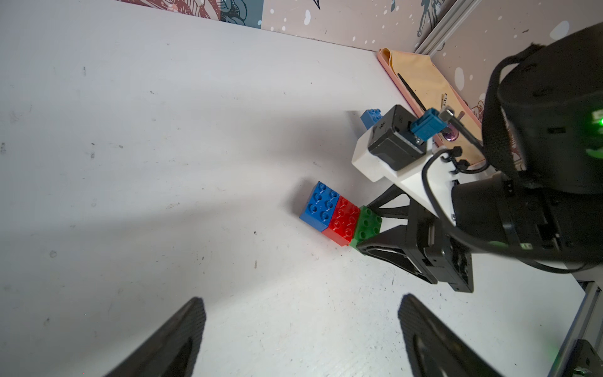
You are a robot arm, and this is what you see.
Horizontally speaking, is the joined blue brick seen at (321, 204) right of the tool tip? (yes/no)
Yes.

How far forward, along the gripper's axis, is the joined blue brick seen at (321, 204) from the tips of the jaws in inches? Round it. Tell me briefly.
It's 6 in.

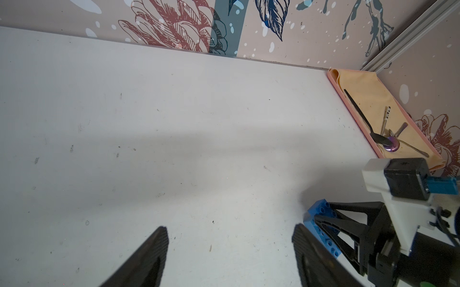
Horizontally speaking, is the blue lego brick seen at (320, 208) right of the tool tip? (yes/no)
Yes.

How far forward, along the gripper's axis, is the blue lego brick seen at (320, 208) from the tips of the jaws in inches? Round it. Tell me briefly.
It's 5 in.

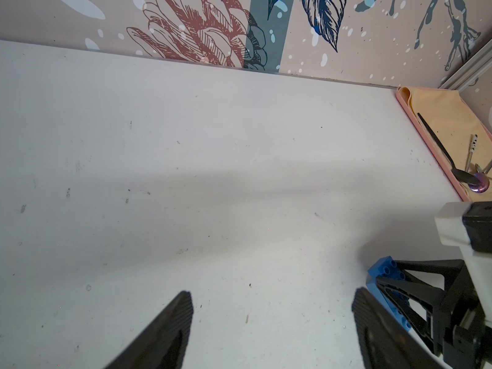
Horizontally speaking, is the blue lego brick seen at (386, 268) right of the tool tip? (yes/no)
Yes.

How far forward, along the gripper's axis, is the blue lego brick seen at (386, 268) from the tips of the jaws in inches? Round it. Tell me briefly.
It's 5 in.

